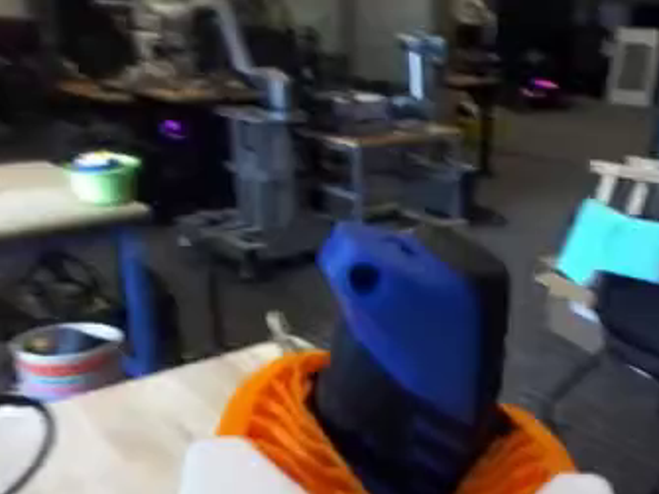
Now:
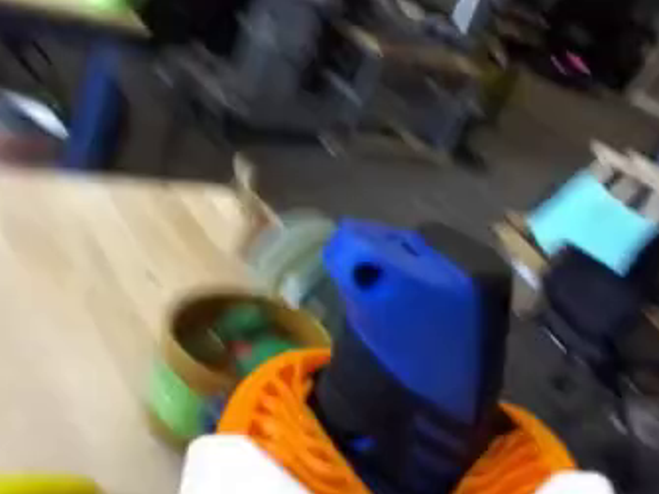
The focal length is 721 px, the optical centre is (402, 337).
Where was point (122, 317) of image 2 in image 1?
hidden
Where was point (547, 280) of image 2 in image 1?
[600, 310]
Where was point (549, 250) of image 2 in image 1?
[589, 283]
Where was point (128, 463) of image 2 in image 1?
out of view
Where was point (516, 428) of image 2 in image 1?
on the gripper
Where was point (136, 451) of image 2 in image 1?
out of view
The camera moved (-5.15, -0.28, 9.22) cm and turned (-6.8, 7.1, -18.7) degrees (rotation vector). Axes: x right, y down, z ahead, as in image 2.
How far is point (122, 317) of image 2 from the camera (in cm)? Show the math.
Same point in image 1: hidden, so can't triangulate
Depth: about 67.1 cm
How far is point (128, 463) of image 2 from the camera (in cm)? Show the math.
Same point in image 1: out of view, so can't triangulate
Depth: about 52.7 cm
